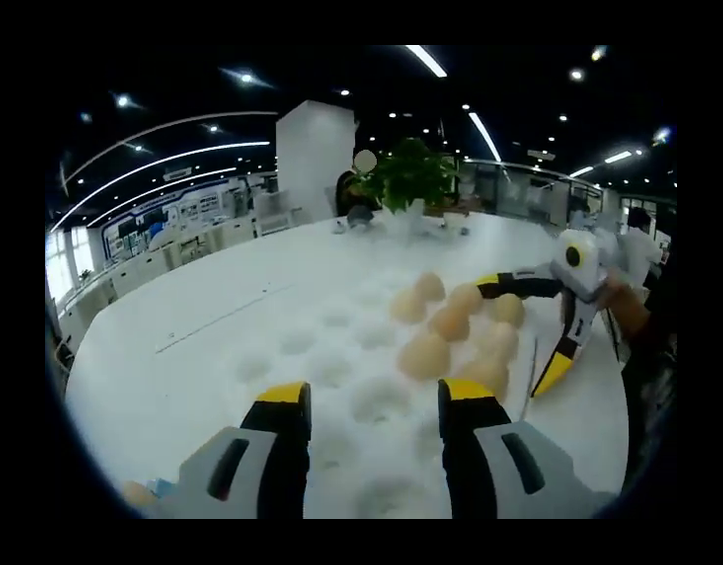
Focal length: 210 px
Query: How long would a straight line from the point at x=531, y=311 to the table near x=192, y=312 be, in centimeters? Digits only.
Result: 54.3
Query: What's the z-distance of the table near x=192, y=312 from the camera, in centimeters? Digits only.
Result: 28.9
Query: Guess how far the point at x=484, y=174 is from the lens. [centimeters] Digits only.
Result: 439.1
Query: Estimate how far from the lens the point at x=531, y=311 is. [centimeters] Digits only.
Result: 20.1
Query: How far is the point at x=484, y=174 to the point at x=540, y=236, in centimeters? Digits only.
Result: 497.5
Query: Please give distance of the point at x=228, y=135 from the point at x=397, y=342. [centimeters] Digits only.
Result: 490.4
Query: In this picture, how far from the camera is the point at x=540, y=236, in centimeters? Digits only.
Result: 80.6
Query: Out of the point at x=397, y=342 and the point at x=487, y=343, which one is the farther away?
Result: point at x=397, y=342
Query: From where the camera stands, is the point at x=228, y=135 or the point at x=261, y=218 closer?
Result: point at x=261, y=218
